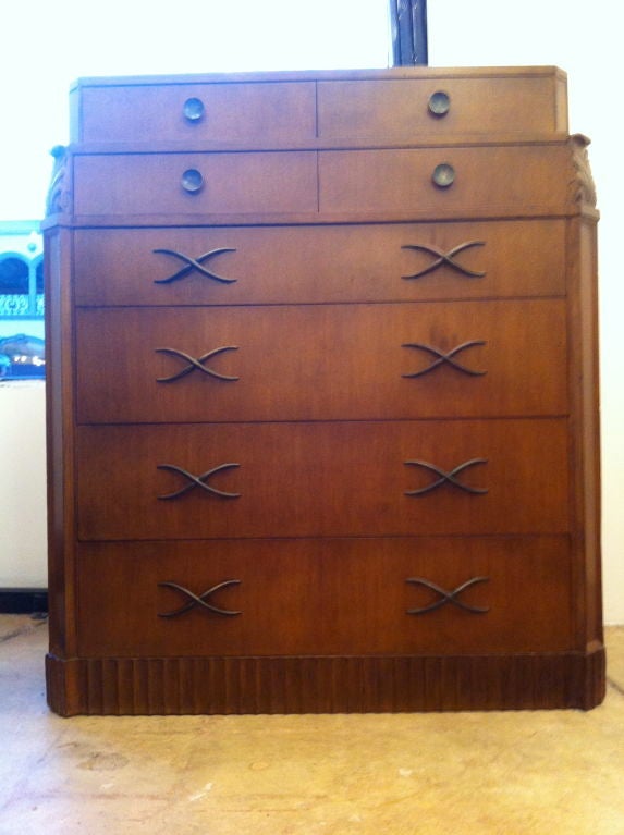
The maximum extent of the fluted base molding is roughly one hundred four centimetres.
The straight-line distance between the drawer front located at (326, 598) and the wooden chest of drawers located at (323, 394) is thirty-eight centimetres.
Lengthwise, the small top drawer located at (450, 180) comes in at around forty-eight centimetres.
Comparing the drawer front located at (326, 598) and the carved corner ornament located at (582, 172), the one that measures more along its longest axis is the drawer front.
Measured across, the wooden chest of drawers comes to one hundred two centimetres.
